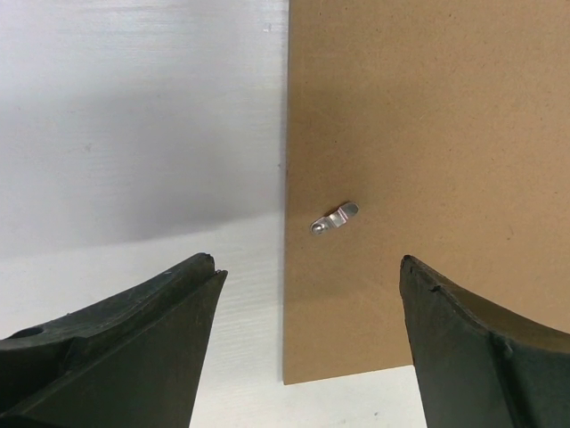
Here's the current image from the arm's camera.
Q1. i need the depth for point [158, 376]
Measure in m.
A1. 0.100 m

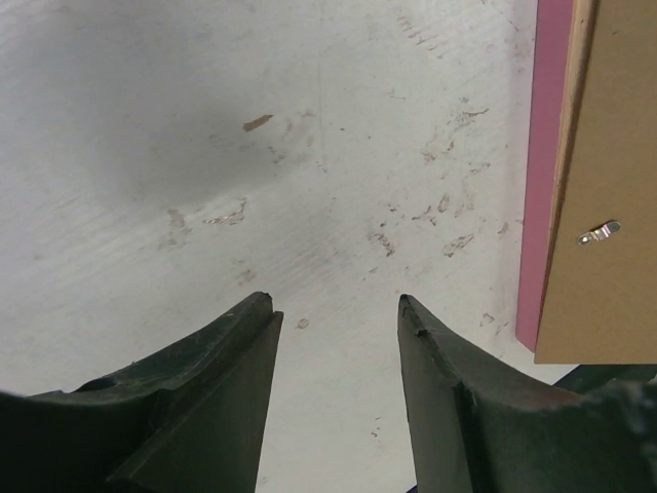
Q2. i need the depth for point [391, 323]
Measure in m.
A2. 0.267 m

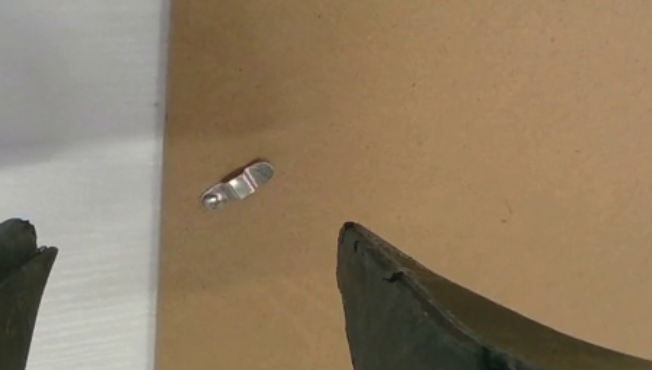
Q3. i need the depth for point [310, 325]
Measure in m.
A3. 0.229 m

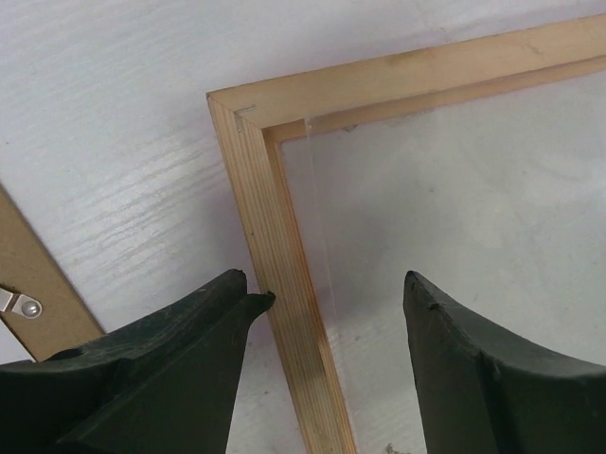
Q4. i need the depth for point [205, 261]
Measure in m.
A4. 0.161 m

